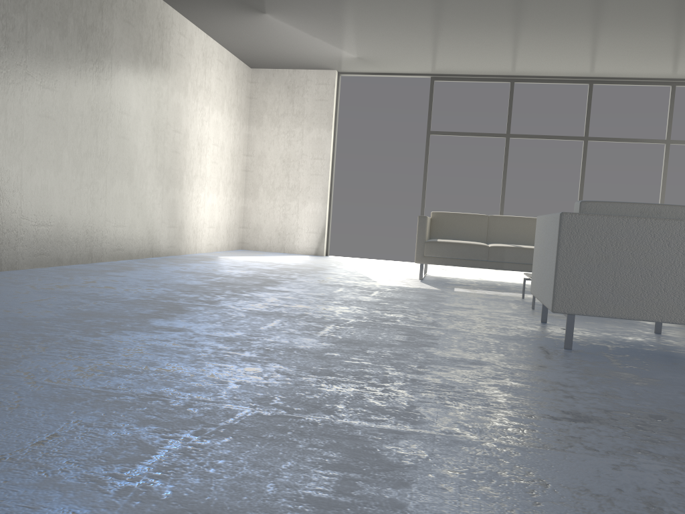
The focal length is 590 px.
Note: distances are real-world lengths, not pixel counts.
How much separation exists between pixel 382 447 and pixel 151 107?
16.8 ft

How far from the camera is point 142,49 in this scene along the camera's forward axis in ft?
17.9

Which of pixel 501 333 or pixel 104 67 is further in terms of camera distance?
pixel 104 67

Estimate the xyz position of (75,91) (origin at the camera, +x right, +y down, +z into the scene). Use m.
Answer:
(-2.06, -1.28, 4.58)

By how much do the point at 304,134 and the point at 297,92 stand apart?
577 millimetres

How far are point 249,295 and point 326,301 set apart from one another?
474 mm

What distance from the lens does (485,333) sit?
9.33 ft

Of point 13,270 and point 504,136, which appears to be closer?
point 13,270

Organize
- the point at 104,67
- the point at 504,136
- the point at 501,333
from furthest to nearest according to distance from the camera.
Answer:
the point at 504,136, the point at 104,67, the point at 501,333

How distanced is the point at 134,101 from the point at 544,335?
420 centimetres

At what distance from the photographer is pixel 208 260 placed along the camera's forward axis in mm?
6116

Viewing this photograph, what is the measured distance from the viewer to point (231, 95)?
298 inches

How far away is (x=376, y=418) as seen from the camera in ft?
4.90

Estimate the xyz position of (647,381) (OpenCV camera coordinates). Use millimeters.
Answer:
(1079, 438, 2096)

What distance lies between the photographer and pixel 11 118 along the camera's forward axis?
12.9 ft

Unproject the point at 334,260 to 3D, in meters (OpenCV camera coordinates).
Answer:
(-0.11, 0.04, 7.46)

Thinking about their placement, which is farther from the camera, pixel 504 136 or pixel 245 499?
pixel 504 136

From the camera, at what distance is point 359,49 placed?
273 inches

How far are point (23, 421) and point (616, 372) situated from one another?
1939 mm

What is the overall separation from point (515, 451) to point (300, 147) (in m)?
7.07

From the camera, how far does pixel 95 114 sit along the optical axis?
4.84m

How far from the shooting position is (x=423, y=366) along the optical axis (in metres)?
2.09

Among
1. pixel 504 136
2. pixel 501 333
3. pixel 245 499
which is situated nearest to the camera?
pixel 245 499
